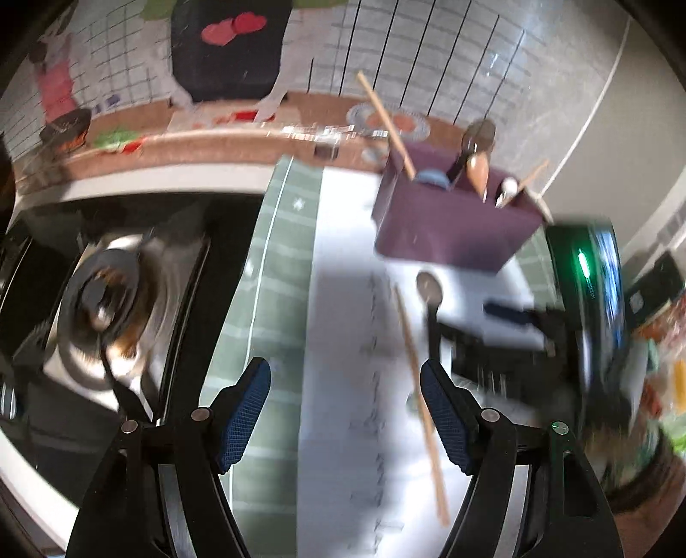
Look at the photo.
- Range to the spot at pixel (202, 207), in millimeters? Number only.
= 281
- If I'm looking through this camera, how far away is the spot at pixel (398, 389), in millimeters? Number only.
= 215
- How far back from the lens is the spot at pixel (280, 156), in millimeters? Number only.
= 335
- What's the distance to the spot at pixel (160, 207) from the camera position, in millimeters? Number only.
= 272
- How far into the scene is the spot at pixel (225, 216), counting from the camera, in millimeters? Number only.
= 278
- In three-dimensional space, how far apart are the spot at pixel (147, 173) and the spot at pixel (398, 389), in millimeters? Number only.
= 471
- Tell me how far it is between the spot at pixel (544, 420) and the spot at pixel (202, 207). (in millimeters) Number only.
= 377
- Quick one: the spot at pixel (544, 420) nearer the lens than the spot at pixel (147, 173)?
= Yes
